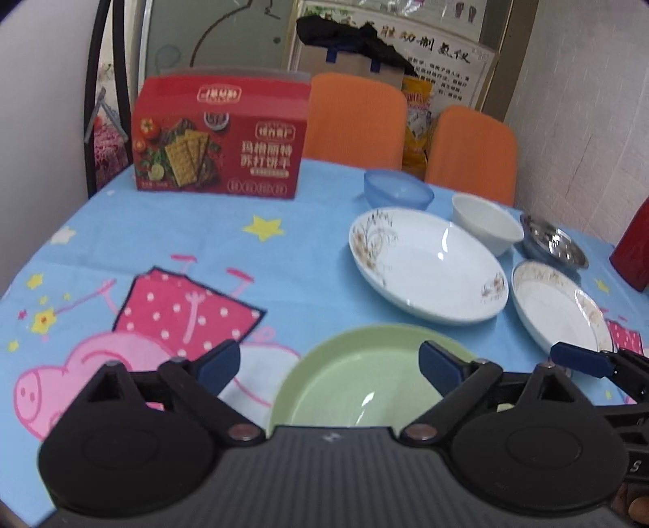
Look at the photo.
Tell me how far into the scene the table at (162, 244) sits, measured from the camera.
27 cm

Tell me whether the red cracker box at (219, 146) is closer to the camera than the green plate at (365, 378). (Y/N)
N

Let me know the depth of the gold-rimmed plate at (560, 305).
32 cm

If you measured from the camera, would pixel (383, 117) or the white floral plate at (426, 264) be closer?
the white floral plate at (426, 264)

